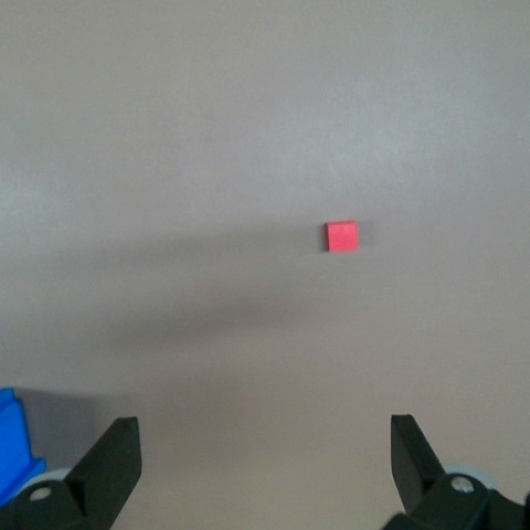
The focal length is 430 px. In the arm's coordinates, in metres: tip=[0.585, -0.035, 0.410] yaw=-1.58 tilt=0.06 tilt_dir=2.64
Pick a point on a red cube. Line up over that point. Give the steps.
Red cube: at (341, 232)
Going straight down, the gripper lands at: (292, 257)
Gap right in the image: about 0.065 m
Gap up in the image: about 0.036 m
Image right, in the arm's axes = (cos(yaw), sin(yaw)) = (cos(-1.58), sin(-1.58)) = (-0.009, -1.000)
Image up, in the arm's axes = (-sin(yaw), cos(yaw)) = (1.000, -0.009)
Move = gap right * image right + gap up * image up = 0.065 * (-0.009, -1.000) + 0.036 * (1.000, -0.009) = (0.035, -0.065) m
Goal = tip + move = (0.585, -0.035) + (0.035, -0.065) = (0.620, -0.100) m
Length of the move = sqrt(0.035^2 + (-0.065)^2) = 0.074 m
Lined up before moving (within 0.02 m)? 0.074 >= 0.02, so no
